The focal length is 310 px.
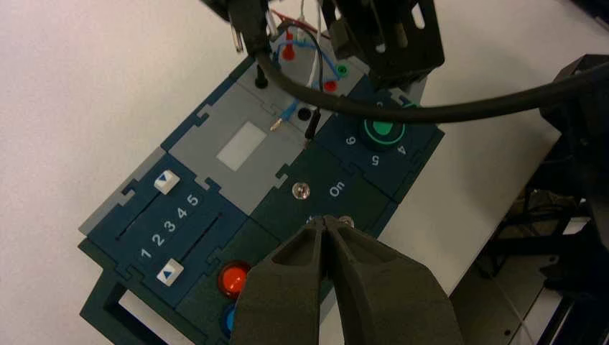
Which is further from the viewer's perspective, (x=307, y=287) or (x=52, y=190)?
(x=52, y=190)

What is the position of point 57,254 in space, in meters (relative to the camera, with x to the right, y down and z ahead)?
(-0.269, 0.086, 0.336)

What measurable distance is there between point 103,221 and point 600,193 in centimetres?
49.6

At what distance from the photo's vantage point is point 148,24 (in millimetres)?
417

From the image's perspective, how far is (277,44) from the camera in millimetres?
335

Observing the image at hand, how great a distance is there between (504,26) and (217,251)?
55.0 cm

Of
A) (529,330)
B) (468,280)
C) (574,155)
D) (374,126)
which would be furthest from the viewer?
(468,280)

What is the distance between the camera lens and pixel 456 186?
41.4 cm

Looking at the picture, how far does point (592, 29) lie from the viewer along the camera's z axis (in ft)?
1.708

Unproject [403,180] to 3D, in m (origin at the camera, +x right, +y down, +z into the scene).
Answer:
(0.101, 0.005, 0.314)

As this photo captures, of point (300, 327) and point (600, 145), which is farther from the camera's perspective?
point (600, 145)

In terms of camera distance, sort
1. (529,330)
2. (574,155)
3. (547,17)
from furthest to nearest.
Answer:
(547,17) > (529,330) > (574,155)

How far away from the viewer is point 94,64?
0.394 meters

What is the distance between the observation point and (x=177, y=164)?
291mm

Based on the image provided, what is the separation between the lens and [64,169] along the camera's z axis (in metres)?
0.358

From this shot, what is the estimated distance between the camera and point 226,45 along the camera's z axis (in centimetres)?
42.4

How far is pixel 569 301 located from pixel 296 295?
463 millimetres

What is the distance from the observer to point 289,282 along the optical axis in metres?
0.080

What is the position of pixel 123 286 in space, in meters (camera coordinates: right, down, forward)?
(-0.159, 0.098, 0.271)

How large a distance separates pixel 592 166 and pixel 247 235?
373mm

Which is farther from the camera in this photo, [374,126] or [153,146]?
[153,146]

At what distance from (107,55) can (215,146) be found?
23.3 centimetres

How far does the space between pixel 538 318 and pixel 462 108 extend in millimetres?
485
